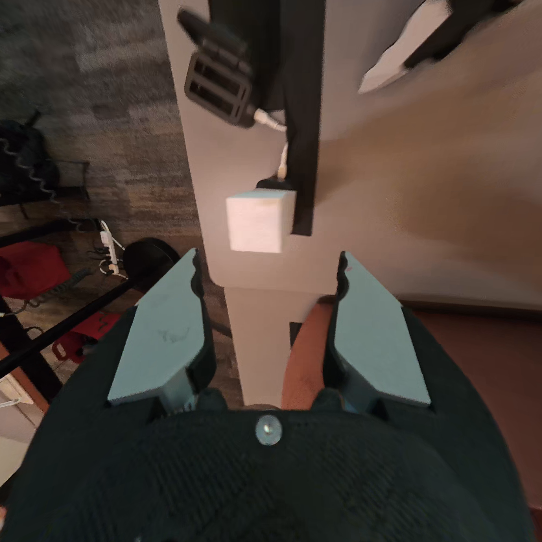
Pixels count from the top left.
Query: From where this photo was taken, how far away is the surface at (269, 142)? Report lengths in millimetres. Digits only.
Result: 312
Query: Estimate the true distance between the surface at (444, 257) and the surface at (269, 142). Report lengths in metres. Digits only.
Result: 0.295
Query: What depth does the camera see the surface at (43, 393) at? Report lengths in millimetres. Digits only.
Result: 1179
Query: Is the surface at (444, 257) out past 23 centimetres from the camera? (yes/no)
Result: yes
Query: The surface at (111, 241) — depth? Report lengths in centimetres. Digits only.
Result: 135.6
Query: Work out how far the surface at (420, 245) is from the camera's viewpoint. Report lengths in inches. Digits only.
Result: 12.9
